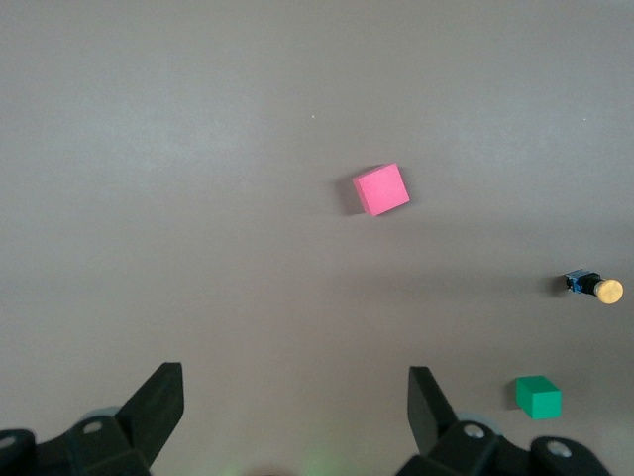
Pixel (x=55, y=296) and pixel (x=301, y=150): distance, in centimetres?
46.2cm
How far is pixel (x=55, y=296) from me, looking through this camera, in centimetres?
61.8cm
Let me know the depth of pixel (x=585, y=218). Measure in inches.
25.1in
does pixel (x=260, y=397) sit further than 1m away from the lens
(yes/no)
No
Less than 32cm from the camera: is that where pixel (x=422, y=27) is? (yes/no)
No
